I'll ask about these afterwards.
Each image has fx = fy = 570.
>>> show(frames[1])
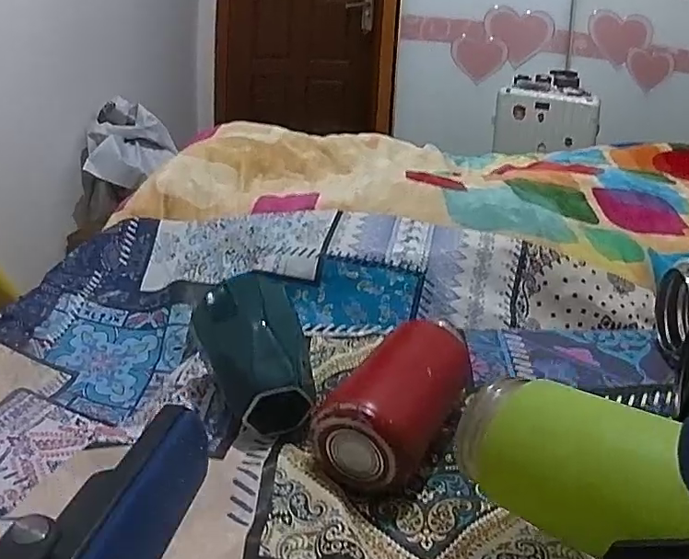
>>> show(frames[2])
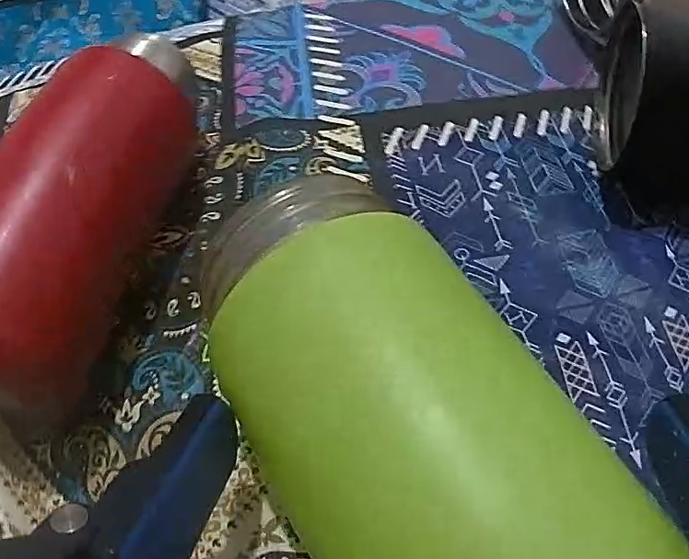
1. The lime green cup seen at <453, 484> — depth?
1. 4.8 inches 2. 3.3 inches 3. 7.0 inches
2
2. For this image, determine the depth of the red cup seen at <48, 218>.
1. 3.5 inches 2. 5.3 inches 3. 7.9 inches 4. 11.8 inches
2
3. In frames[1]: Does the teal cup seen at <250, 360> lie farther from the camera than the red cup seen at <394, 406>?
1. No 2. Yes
2
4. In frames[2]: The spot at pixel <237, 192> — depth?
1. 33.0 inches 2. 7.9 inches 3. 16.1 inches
2
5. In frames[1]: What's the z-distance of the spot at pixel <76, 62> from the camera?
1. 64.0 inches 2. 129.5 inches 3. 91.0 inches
1
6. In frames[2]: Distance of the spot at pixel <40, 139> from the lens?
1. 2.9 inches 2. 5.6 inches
2
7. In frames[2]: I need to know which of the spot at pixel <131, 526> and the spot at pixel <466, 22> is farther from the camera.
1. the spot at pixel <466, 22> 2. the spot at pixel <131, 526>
1
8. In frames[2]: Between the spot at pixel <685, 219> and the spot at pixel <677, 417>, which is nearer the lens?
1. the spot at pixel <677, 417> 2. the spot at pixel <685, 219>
1
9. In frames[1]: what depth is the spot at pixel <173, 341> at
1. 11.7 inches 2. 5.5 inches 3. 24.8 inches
3
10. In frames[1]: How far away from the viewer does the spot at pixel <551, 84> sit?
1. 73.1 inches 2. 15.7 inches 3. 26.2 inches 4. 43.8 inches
1
